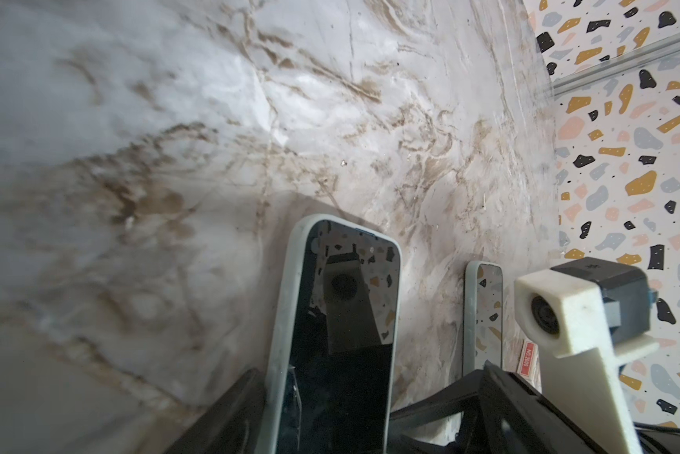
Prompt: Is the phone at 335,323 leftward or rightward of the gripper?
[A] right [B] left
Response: B

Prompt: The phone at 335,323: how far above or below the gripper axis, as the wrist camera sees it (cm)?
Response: Up: 0.2 cm

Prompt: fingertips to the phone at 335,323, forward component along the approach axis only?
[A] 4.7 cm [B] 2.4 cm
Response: B

